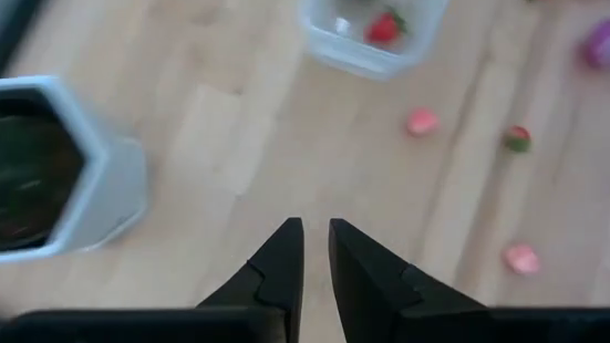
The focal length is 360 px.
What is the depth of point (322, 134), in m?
0.390
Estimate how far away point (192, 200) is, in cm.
37.9
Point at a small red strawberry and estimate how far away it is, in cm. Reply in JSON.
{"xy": [388, 28], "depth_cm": 38.1}
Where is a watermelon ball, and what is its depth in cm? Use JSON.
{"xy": [422, 120], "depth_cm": 37.0}
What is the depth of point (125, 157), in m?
0.317
